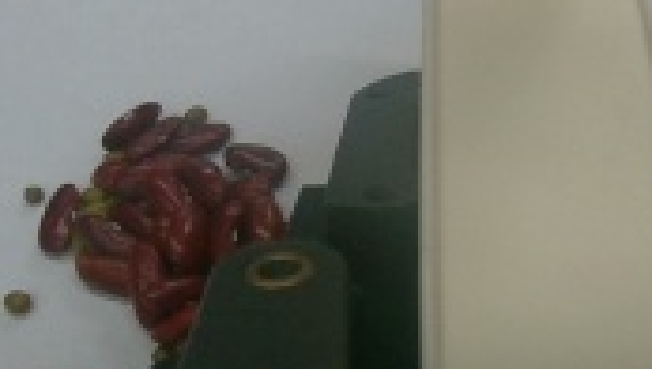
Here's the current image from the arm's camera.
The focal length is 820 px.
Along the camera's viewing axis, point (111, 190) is 18.9 cm out.
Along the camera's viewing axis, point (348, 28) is 22.4 cm out.
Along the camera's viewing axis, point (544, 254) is 6.1 cm out.
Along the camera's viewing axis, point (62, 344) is 17.0 cm out.
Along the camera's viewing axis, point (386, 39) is 21.9 cm out.
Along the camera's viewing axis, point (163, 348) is 16.5 cm out.
